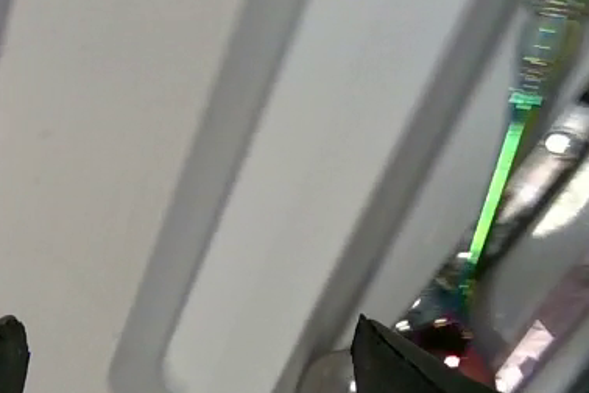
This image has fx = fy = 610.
**In a straight line, how far is the tray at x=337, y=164 from the fingertips in cm?**
12.5

